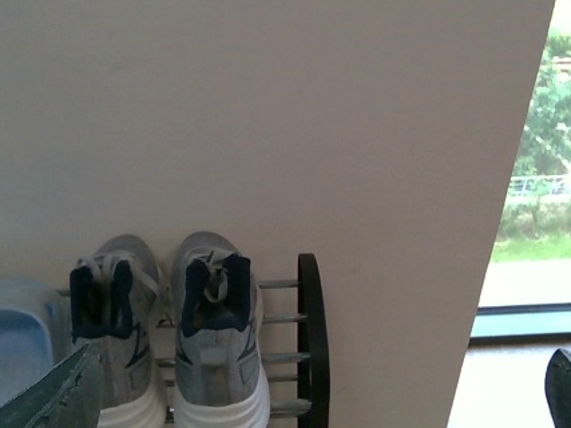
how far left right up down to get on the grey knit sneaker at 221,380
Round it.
left 6 cm / down 25 cm
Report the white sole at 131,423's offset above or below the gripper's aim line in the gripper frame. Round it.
down 29 cm
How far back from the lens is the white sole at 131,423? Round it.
approximately 45 cm
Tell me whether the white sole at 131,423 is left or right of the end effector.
left
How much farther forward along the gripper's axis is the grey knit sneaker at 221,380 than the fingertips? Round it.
approximately 25 cm
